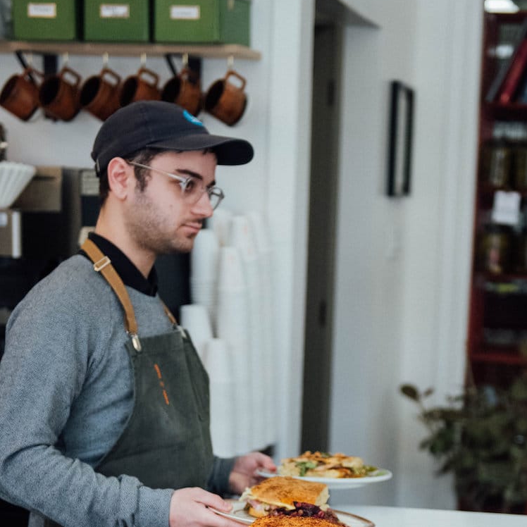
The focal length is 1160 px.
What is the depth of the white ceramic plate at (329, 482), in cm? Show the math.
Edges: (264, 477), (392, 474)
Actual size ≈ 29.0 cm
Size in the image = √((392 - 264)² + (477 - 474)²) = 128 px
Depth = focal length × actual size / size in the image = 1160 × 29.0 / 128 = 262.8 cm
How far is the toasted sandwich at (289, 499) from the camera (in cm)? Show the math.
Edges: (240, 499), (328, 492)
Actual size ≈ 17.0 cm
Size in the image = √((328 - 240)² + (499 - 492)²) = 88 px
Depth = focal length × actual size / size in the image = 1160 × 17.0 / 88 = 224.1 cm
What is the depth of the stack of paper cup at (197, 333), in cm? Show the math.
Edges: (183, 305), (203, 363)
Actual size ≈ 18.4 cm
Size in the image = √((203 - 183)² + (363 - 305)²) = 61 px
Depth = focal length × actual size / size in the image = 1160 × 18.4 / 61 = 349.9 cm
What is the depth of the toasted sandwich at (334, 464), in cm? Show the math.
Edges: (279, 465), (378, 470)
Actual size ≈ 23.3 cm
Size in the image = √((378 - 279)² + (470 - 465)²) = 99 px
Depth = focal length × actual size / size in the image = 1160 × 23.3 / 99 = 273.0 cm
